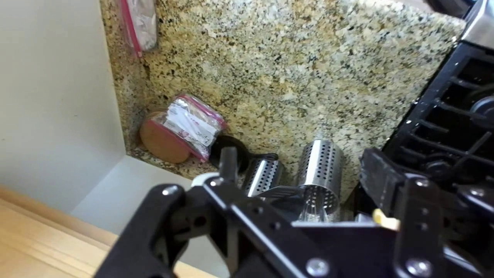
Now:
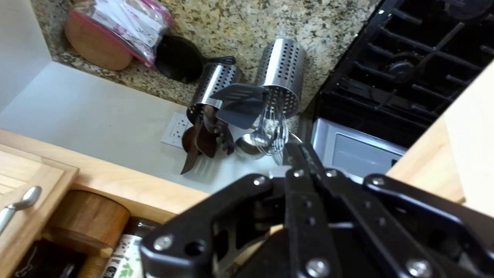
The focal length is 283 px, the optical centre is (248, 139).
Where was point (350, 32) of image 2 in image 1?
[382, 136]
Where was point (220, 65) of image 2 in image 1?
[264, 161]
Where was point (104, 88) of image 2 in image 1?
[164, 179]
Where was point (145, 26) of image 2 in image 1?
[203, 130]
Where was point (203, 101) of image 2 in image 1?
[249, 194]
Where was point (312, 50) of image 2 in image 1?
[347, 149]
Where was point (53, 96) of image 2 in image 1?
[123, 186]
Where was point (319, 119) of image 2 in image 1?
[360, 215]
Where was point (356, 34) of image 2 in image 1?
[387, 138]
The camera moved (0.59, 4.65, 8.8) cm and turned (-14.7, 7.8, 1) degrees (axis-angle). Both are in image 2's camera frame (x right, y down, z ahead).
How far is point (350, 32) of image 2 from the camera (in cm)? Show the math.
Match in image 1: (382, 136)
Lens distortion: small
With the camera's turn undone = (382, 136) rotated by (14.7, -7.8, -1) degrees = (340, 62)
Parallax in y = 62 - 32 = 30 px
Pixels from centre = 62 - 139 = -77 px
Depth = (focal length * move down - pixels from centre * move ahead) / parallax = (283 * 4.65 - (-77) * 8.8) / 30 = (1315.95 - (-677.6)) / 30 = 1993.55 / 30 = 66.5 cm
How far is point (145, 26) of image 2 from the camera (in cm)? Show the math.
Match in image 1: (203, 130)
Lens distortion: small
With the camera's turn undone = (203, 130) rotated by (14.7, -7.8, -1) degrees = (158, 55)
Parallax in y = 55 - 26 = 29 px
Pixels from centre = 55 - 139 = -84 px
Depth = (focal length * move down - pixels from centre * move ahead) / parallax = (283 * 4.65 - (-84) * 8.8) / 29 = (1315.95 - (-739.2)) / 29 = 2055.15 / 29 = 70.9 cm
